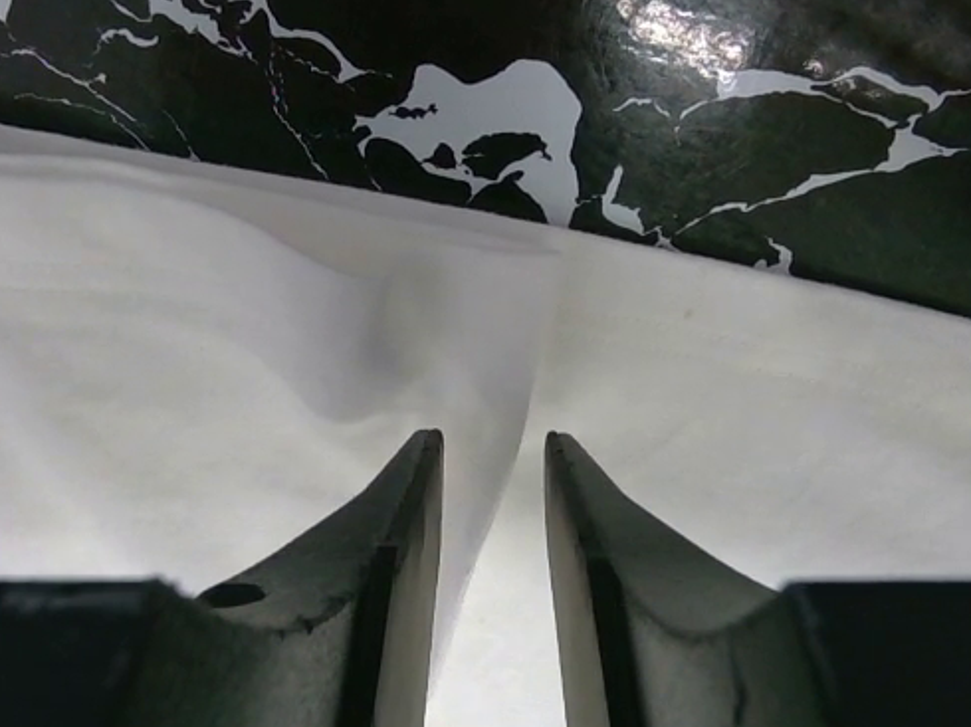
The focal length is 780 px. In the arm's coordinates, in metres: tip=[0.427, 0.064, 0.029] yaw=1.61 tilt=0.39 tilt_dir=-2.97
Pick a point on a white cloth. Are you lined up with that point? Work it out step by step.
White cloth: at (157, 359)
Where the gripper would land: (497, 407)
Error right in the image: about -0.070 m
Error up in the image: about 0.013 m
Image right, in the arm's axes = (cos(yaw), sin(yaw)) = (cos(1.61), sin(1.61)) = (-0.039, 0.999)
Image up, in the arm's axes = (-sin(yaw), cos(yaw)) = (-0.999, -0.039)
Move = error right * image right + error up * image up = -0.070 * (-0.039, 0.999) + 0.013 * (-0.999, -0.039) = (-0.010, -0.070) m
Target = tip + move = (0.427, 0.064) + (-0.010, -0.070) = (0.417, -0.006) m
Length of the move = sqrt((-0.010)^2 + (-0.070)^2) = 0.071 m
Lined up (within 0.02 m)? 0.071 >= 0.02, so no
